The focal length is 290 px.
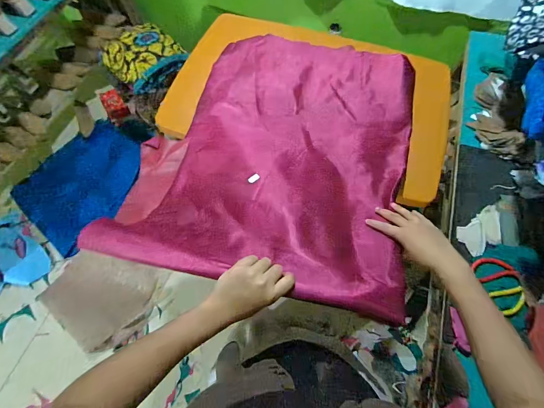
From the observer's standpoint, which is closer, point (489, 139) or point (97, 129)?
point (489, 139)

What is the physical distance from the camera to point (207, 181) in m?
0.604

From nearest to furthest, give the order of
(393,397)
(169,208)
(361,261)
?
1. (361,261)
2. (169,208)
3. (393,397)

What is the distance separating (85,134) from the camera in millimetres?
1572

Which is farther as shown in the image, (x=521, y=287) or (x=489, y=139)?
(x=489, y=139)

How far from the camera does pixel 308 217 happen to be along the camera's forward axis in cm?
54.1

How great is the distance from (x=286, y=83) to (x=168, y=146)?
1.168 ft

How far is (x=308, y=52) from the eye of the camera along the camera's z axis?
804mm

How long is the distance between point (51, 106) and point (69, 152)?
0.783ft

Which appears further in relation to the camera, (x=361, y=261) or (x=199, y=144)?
(x=199, y=144)

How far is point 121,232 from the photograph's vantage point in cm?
47.5

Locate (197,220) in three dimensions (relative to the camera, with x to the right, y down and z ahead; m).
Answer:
(-0.135, 0.029, 0.550)

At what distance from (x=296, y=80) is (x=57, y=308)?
1347 millimetres

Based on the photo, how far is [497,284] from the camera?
0.666m

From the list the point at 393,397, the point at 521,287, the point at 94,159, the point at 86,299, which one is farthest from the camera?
the point at 94,159

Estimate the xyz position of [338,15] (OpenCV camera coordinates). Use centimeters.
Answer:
(28.4, -79.6, 119.4)

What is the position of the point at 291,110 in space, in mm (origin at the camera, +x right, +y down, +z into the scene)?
(54, -250, 768)

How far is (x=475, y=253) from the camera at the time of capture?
2.320 ft

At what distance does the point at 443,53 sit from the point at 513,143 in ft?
1.754

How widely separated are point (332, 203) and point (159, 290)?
101.8 centimetres

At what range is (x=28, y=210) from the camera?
1454 millimetres

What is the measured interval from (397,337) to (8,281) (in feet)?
5.376

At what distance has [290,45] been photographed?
821mm
